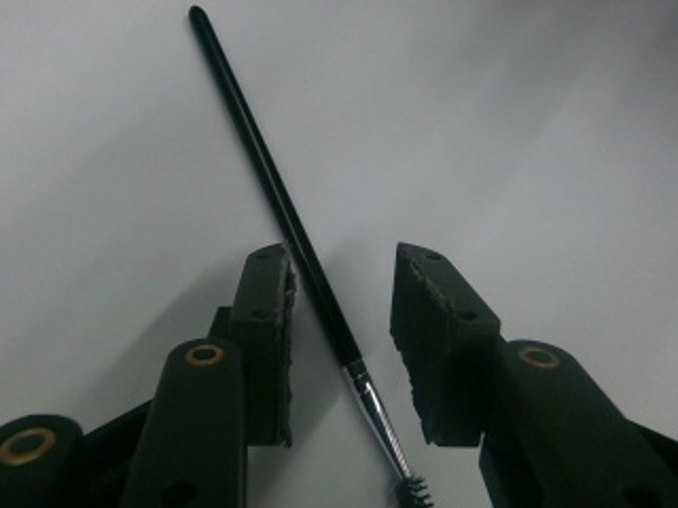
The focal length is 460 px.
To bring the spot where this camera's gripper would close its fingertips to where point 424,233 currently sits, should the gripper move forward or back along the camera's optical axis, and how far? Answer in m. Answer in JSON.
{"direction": "forward", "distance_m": 0.023}

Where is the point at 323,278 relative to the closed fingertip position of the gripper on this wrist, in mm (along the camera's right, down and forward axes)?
(-5, -1, 9)

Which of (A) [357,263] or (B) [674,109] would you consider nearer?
(A) [357,263]

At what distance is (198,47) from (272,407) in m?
0.113

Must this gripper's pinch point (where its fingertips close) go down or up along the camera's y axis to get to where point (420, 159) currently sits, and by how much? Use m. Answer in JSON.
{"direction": "up", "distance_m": 0.037}

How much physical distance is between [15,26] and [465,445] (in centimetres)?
15.9

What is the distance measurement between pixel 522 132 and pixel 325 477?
12.2 centimetres

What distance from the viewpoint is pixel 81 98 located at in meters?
0.124

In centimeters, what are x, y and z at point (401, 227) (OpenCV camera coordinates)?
(1.8, -0.8, 13.5)

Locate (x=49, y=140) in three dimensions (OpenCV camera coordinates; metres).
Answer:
(-0.078, -0.031, 0.118)

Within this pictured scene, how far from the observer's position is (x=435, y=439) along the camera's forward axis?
0.081 m

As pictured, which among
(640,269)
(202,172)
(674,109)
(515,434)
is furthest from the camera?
(674,109)

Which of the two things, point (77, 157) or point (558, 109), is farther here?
point (558, 109)

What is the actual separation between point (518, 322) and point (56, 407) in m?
0.122

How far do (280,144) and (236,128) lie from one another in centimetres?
1.4

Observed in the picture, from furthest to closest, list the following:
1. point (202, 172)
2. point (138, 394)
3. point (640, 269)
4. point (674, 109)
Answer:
point (674, 109) > point (640, 269) > point (202, 172) > point (138, 394)

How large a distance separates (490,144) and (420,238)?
43mm

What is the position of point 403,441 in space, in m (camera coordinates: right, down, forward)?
(0.016, 0.047, 0.117)

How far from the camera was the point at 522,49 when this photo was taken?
16.7cm

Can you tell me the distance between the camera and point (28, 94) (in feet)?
0.397

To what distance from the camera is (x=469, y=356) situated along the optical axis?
0.244ft

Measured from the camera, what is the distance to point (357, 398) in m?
0.117

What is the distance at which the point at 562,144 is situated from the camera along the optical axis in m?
0.158

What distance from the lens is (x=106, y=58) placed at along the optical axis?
130mm

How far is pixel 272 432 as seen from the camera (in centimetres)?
7.6

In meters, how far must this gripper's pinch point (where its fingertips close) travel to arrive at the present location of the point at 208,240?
0.038

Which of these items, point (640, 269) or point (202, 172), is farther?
point (640, 269)
